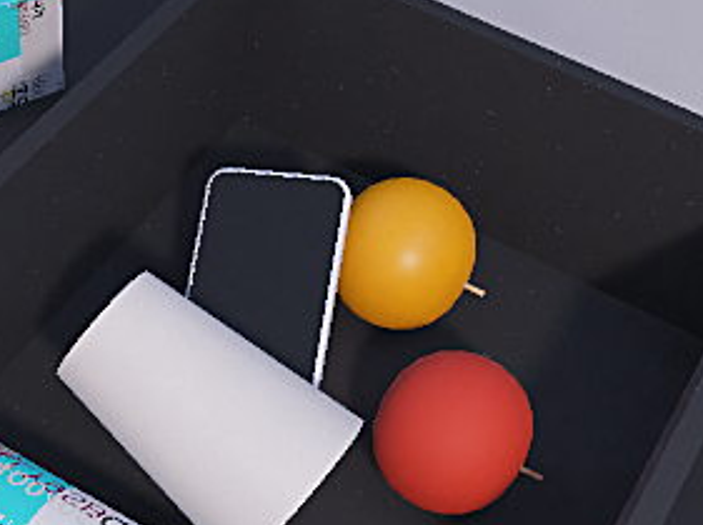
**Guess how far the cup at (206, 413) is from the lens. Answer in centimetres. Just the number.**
53.1

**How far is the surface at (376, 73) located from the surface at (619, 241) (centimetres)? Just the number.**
14.7

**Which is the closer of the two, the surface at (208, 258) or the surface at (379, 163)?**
surface at (208, 258)

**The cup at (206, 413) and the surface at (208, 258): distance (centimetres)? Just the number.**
12.6

